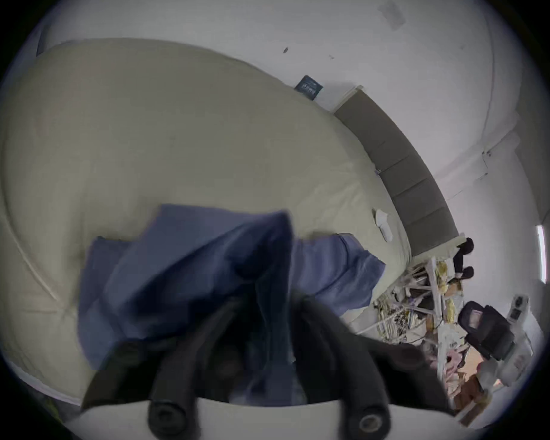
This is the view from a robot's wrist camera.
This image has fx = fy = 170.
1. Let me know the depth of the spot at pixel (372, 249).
45.6 centimeters
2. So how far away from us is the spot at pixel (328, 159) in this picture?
51.3 centimeters
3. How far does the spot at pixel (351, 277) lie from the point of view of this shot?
23.2 centimeters
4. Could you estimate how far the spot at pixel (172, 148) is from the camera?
20.0 centimeters
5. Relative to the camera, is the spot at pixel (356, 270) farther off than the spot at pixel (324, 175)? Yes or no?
No
